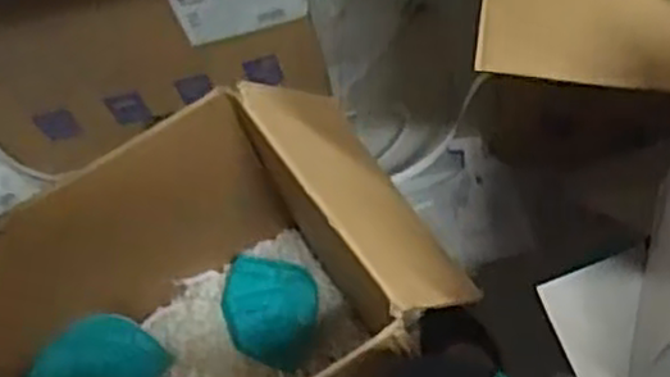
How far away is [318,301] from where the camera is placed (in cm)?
101.1

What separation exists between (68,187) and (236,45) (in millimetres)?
342

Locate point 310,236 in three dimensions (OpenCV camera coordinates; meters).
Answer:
(-0.025, 0.057, 1.030)

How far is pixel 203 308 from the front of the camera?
1.04 metres

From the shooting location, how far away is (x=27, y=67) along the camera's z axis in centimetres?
112.0

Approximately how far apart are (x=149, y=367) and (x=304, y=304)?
193mm

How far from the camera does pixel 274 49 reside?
1.15 metres

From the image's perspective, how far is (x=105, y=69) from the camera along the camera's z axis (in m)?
1.13

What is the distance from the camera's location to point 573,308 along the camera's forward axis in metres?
0.69

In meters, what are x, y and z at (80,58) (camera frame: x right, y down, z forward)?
(-0.289, -0.147, 1.117)

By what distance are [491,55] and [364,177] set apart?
9.24 inches

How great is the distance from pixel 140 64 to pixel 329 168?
400 mm

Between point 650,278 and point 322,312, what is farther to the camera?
point 322,312

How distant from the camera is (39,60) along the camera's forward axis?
1.11 meters

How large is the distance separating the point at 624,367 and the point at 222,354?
50.3 centimetres

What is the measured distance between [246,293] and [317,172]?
0.882 feet

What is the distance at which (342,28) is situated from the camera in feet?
4.29

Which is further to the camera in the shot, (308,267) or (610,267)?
(308,267)

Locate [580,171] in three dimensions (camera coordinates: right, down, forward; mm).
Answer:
(296, -22, 1033)

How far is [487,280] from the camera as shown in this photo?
1.04 meters
